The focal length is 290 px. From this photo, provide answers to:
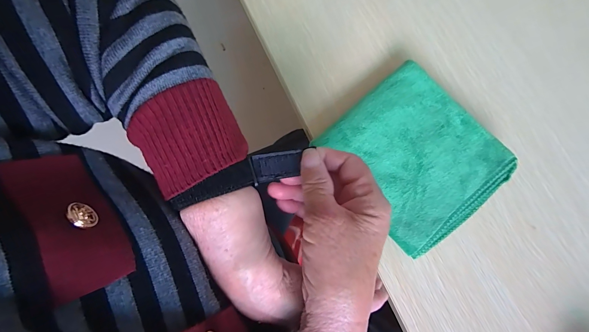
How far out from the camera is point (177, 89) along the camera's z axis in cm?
18.1

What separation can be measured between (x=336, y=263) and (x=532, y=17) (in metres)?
0.48

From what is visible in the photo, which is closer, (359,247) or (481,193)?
(359,247)

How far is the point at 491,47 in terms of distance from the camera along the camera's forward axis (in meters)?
0.39

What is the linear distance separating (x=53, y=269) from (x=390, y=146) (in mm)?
297

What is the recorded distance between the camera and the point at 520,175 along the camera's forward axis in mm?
338

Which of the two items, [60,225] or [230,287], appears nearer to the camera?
[60,225]

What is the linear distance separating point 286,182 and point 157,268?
0.354ft

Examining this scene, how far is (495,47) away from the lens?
38.9 cm

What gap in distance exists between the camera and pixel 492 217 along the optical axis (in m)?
0.33

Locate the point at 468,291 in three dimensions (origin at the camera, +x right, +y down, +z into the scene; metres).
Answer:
(0.186, 0.134, 0.309)

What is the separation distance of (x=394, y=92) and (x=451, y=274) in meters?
0.21

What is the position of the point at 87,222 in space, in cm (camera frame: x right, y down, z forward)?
(-11.2, 3.1, 15.8)

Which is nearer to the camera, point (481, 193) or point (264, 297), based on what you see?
point (264, 297)

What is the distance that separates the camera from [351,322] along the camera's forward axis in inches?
6.61

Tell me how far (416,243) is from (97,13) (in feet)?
1.03

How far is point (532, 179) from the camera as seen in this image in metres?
0.34

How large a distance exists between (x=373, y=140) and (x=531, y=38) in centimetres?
29.1

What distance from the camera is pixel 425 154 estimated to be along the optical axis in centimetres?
32.0

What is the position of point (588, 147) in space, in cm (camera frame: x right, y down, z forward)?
(35.2, -2.2, 34.6)

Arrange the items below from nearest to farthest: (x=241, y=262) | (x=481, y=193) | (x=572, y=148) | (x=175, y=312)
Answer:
(x=175, y=312), (x=241, y=262), (x=481, y=193), (x=572, y=148)

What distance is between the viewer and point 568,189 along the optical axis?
33.2cm

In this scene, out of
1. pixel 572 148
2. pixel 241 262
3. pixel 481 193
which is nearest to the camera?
pixel 241 262
